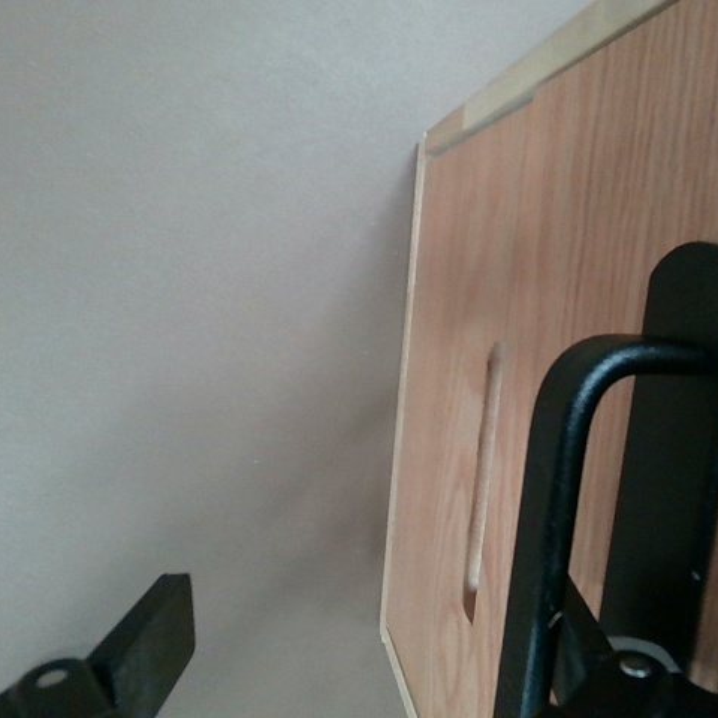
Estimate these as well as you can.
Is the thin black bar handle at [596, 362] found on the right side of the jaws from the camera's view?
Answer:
yep
